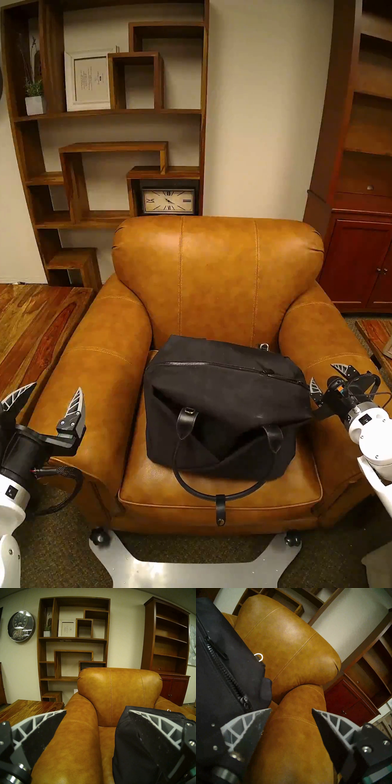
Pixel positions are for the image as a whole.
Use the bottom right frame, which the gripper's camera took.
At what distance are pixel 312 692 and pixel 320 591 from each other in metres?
1.589

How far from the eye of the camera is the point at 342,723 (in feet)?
0.259

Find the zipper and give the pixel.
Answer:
(225, 670)

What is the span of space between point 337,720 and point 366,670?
1792 mm

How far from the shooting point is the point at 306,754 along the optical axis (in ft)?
0.766

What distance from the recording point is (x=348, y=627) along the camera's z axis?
4.184 feet

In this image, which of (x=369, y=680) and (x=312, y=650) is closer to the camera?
(x=312, y=650)

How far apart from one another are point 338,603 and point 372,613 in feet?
1.751

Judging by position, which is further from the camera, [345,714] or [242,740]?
[345,714]

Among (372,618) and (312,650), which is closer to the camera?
(312,650)

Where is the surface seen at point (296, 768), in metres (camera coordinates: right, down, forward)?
(0.007, 0.187, 0.195)

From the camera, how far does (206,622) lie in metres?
0.116

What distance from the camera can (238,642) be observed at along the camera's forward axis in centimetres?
17.1

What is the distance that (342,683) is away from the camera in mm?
1230

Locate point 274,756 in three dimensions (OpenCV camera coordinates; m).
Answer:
(-0.046, 0.171, 0.216)

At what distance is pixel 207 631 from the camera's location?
0.112m

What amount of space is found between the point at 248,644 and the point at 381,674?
6.326ft

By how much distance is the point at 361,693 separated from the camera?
122.7cm
